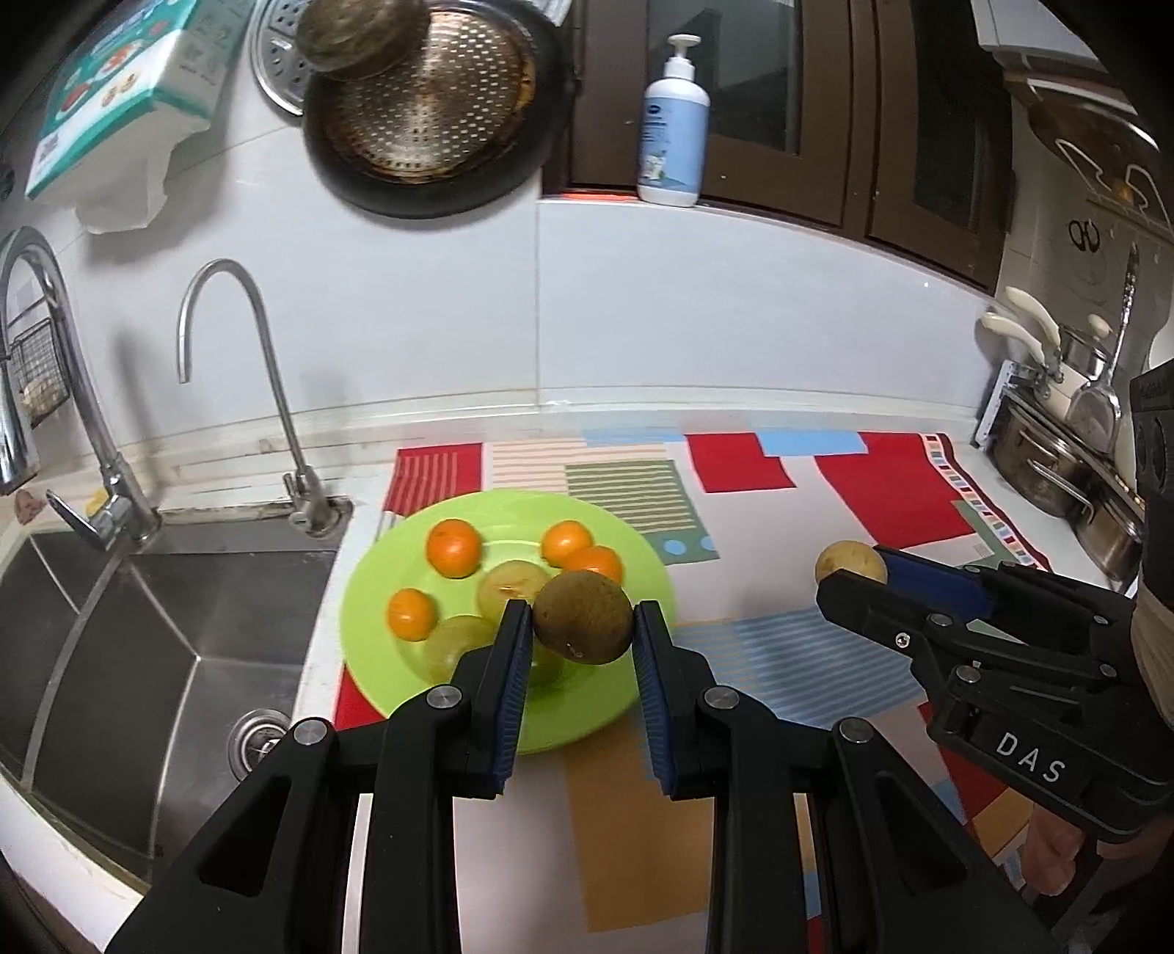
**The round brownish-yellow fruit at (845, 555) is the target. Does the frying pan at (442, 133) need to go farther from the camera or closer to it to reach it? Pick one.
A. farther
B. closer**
B

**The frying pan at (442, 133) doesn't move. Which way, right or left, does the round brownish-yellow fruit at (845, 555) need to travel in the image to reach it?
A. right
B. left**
B

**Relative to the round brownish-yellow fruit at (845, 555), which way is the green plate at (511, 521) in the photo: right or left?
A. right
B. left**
B

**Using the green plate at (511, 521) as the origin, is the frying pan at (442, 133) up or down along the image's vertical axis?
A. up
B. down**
A

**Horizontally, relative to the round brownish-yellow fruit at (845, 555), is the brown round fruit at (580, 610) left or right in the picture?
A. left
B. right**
A

